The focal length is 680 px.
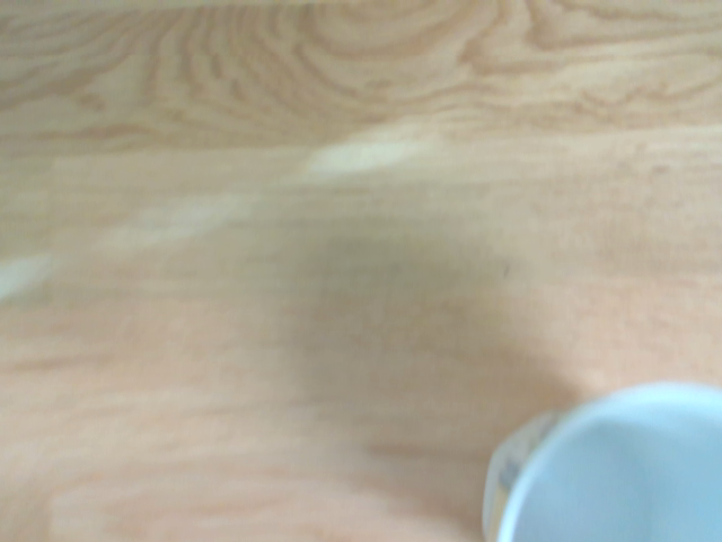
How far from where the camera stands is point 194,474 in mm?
217

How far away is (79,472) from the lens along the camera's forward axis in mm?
217

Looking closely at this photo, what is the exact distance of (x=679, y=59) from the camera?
0.775 feet

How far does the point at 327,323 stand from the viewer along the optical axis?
0.224 m

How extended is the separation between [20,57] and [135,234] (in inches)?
2.81

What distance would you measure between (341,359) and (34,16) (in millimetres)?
154

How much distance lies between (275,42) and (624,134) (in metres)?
0.122

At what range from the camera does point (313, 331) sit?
223 millimetres

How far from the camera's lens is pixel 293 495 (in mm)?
217

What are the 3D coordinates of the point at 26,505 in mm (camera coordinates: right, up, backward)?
(-105, -75, -216)

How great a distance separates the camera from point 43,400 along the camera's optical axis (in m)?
0.219

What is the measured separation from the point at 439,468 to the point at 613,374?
0.064 meters

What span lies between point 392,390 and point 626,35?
0.475 feet

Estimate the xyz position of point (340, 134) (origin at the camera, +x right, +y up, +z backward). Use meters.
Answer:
(-0.007, 0.044, -0.231)

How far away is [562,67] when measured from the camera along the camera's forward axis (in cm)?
23.5

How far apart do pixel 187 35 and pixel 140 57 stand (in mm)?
17

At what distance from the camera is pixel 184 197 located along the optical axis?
227 millimetres

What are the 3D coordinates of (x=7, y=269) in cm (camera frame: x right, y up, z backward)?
(-11.5, -0.1, -22.3)
